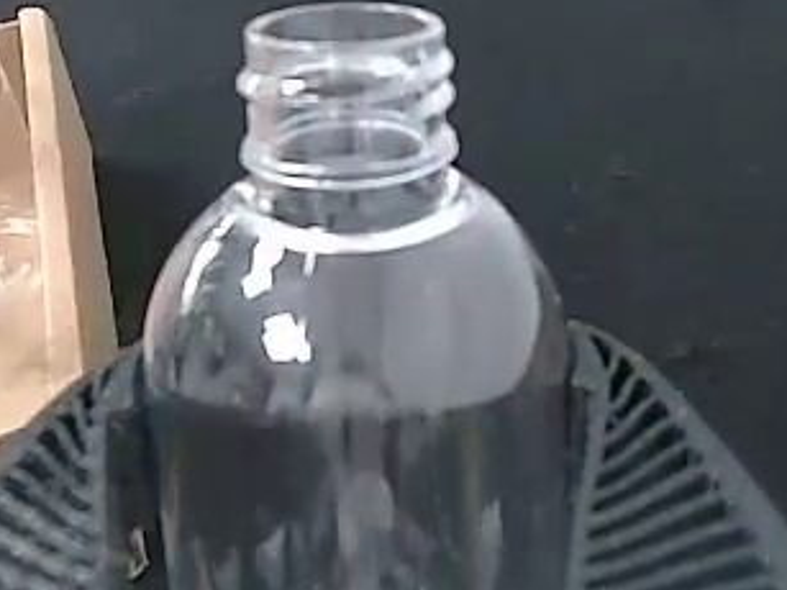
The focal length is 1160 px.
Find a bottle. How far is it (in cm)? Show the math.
Location: (357, 347)
Opposite edges: (149, 400), (565, 400)
Size in pixels = 565 - 149 = 416 px
Real size ≈ 4.0 cm
Depth = focal length · real size / size in pixels = 1160 · 4.0 / 416 = 11.2 cm
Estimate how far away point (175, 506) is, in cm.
11.3
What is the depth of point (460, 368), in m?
0.106
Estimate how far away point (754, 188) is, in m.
0.290
